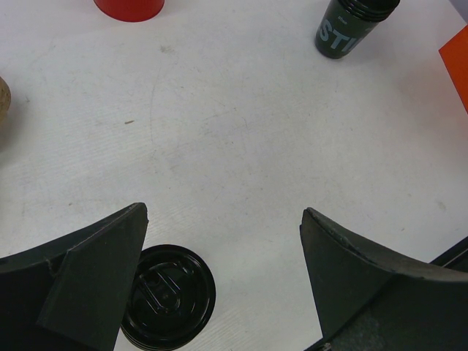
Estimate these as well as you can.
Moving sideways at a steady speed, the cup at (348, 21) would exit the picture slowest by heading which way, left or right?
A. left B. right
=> A
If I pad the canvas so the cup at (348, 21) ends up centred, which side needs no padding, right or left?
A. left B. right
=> A
